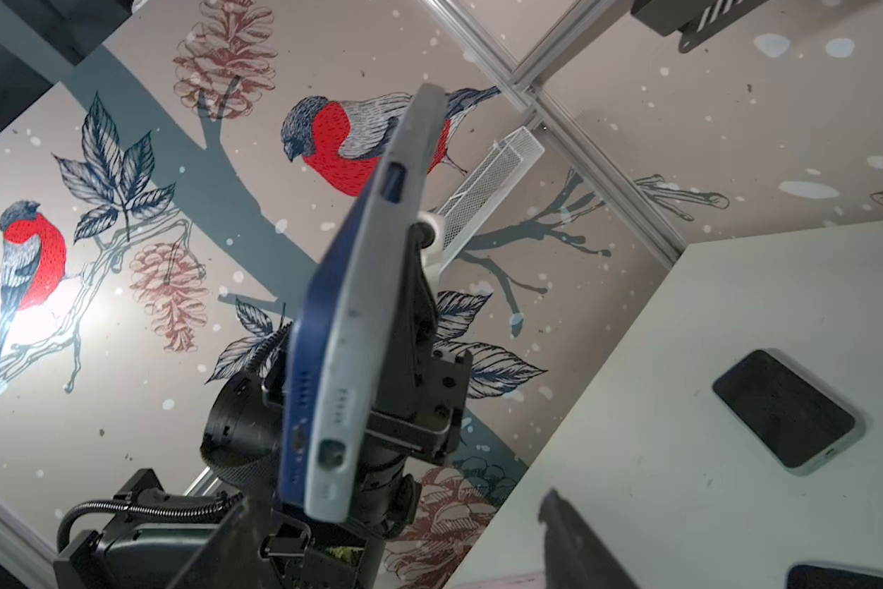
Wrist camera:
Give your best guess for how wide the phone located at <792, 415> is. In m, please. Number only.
0.072
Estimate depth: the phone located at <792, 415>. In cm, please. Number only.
47.2
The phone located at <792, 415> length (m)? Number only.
0.137
